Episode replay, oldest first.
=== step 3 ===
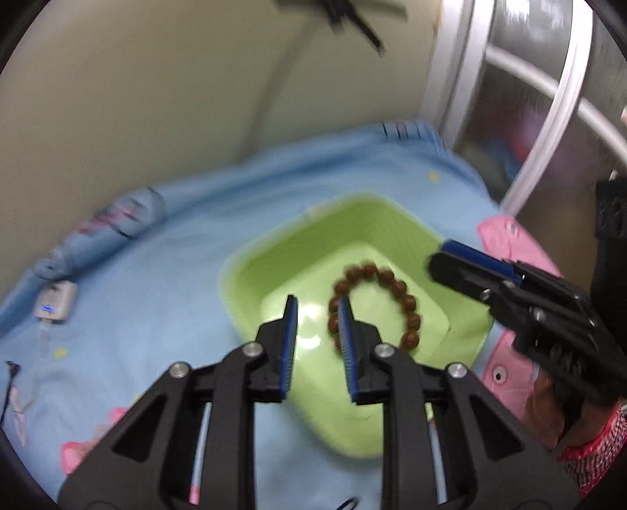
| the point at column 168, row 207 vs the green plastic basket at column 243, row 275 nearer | the green plastic basket at column 243, row 275 |
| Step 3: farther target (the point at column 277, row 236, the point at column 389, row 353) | the point at column 277, row 236 |
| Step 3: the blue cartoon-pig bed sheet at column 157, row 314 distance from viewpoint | 0.197 m |
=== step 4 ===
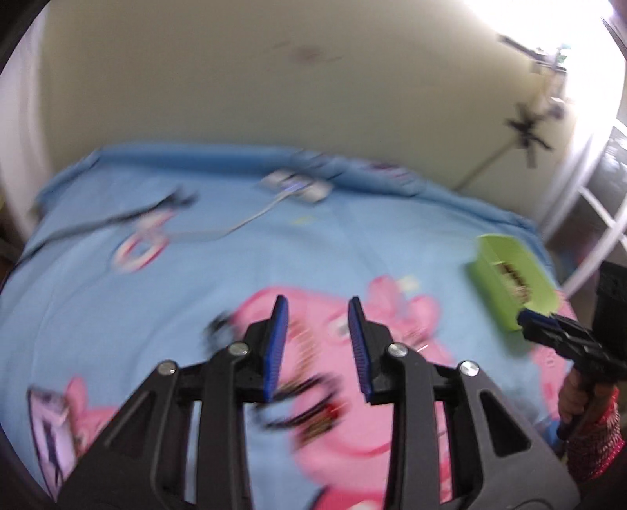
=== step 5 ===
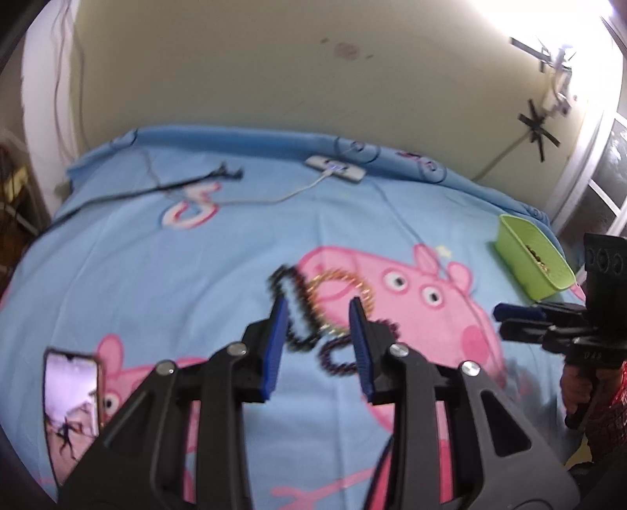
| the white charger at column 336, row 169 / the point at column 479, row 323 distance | 0.308 m |
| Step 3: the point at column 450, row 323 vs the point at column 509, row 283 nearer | the point at column 509, row 283 |
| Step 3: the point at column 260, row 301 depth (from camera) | 0.208 m |
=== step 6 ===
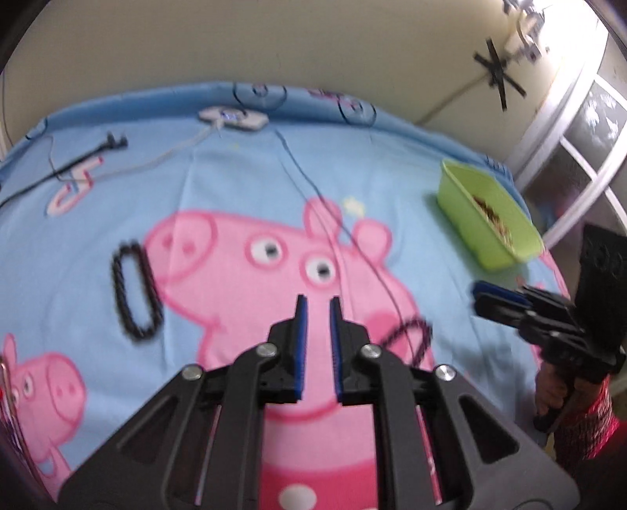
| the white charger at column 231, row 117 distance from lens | 0.286 m |
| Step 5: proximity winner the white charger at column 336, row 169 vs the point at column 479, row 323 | the point at column 479, row 323 |
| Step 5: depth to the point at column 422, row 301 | 0.228 m |
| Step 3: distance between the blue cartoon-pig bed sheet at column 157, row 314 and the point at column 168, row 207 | 0.124 m |
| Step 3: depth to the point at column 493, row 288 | 0.094 m |
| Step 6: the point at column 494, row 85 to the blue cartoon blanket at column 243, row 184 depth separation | 0.105 m |
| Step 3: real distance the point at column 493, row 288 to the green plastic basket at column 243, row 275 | 0.172 m |
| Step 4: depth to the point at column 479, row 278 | 0.313 m |
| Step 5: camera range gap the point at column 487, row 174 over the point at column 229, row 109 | 0.117 m |
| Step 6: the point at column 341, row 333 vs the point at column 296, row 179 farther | the point at column 296, row 179 |
